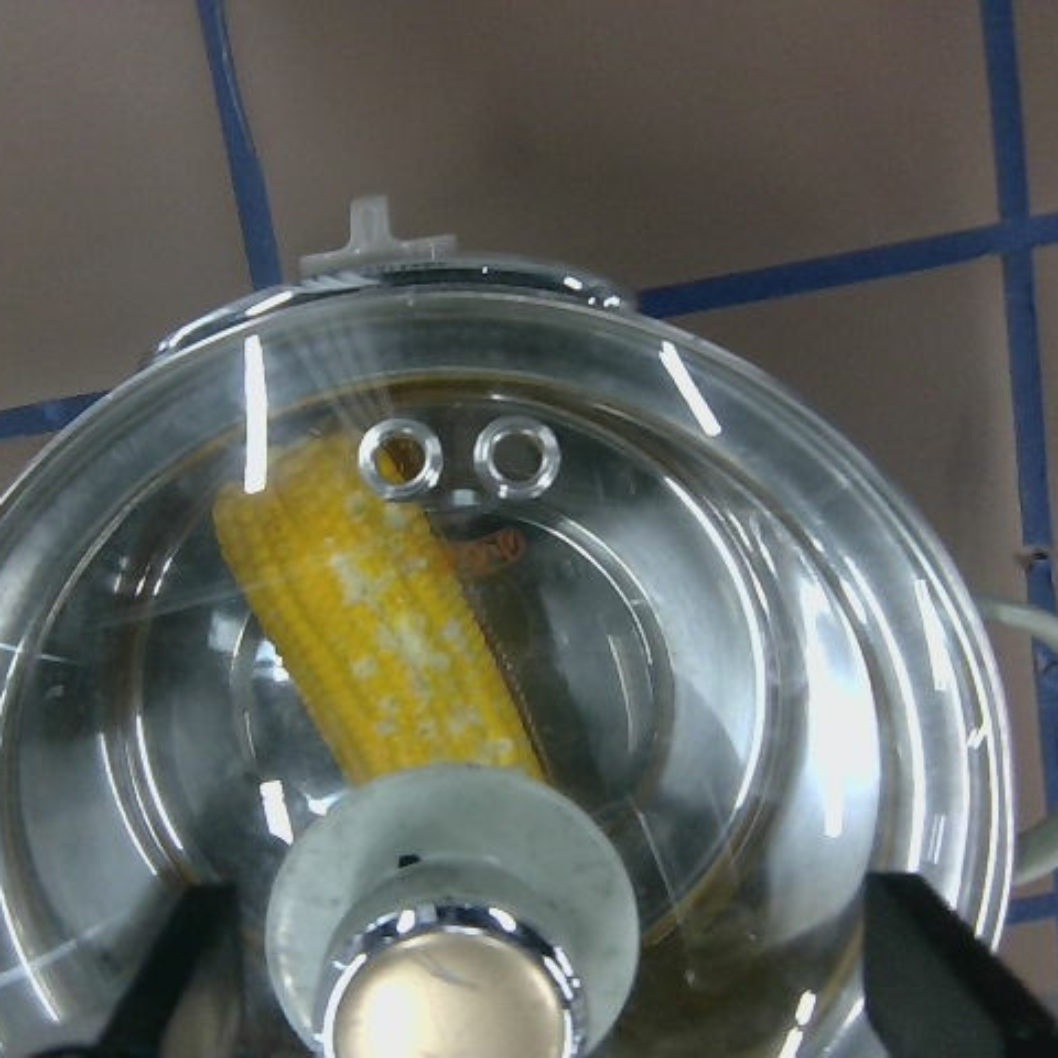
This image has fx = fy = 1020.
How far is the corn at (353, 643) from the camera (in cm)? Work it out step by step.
Real span ~ 4.9 cm
Edges: (294, 676), (460, 585)
Span in pixels = sqrt((460 - 294)**2 + (676 - 585)**2) = 189 px
Distance = focal length * real span / span in pixels = 1020 * 4.9 / 189 = 26.4 cm
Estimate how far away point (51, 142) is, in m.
0.322
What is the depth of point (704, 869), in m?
0.289
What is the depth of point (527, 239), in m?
0.329
